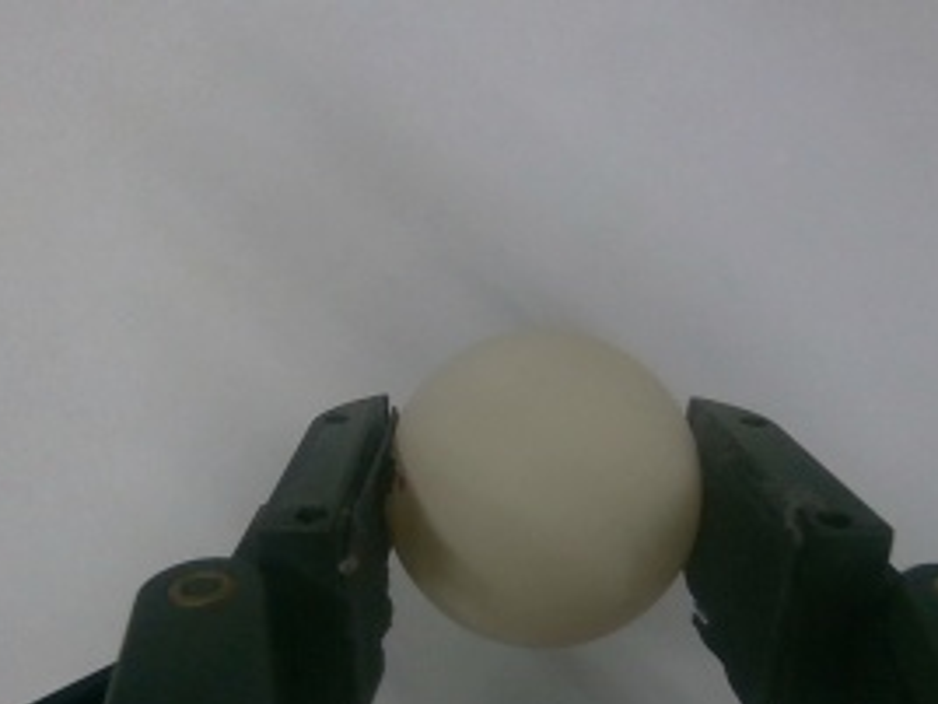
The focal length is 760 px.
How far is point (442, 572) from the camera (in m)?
0.090
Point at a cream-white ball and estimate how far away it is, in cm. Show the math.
Position in the image: (544, 488)
Opposite edges: (546, 330), (546, 646)
Size in pixels = 646 - 330 = 316 px
Real size ≈ 3.9 cm
Distance from the camera = focal length * real size / size in pixels = 760 * 3.9 / 316 = 9.4 cm
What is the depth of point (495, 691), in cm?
14.9
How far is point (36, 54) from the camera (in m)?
0.178
